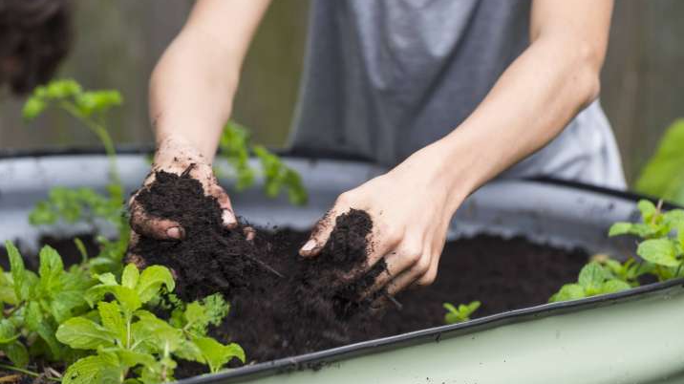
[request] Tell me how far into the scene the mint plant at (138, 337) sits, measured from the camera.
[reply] 1.36 m
